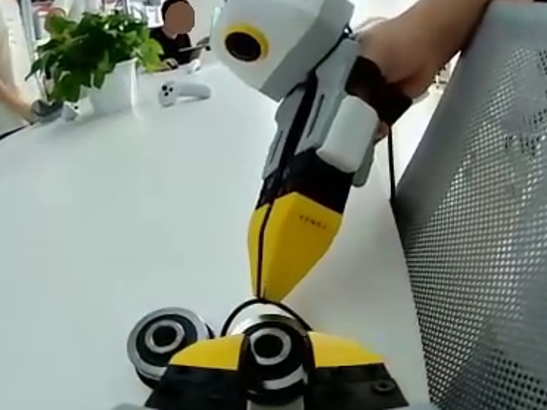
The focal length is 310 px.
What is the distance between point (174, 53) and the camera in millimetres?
1849

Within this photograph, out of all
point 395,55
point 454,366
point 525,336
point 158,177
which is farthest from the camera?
point 158,177

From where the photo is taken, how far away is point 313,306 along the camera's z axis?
16.5 cm

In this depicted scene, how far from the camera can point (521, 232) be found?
0.410ft

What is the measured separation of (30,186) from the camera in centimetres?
36.2

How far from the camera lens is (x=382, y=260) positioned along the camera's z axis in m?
0.189

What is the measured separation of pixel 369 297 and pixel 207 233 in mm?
129

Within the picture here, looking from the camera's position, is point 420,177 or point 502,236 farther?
point 420,177

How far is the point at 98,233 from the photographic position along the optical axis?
244mm

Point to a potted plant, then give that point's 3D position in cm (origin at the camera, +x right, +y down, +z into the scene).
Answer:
(84, 49), at (-45.6, -36.5, 57.6)

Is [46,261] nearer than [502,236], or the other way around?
[502,236]

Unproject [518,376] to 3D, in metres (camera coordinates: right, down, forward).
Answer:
(0.111, 0.081, 0.093)

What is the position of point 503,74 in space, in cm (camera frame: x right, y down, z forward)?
(15.3, -8.7, 15.3)

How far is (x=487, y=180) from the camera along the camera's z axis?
159mm

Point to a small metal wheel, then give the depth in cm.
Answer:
(270,342), 12.8 cm

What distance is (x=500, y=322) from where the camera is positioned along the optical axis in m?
0.119

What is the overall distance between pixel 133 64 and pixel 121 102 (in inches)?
4.21

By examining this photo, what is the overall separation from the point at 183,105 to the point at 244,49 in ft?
1.782

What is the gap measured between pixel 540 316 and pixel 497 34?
0.189 meters
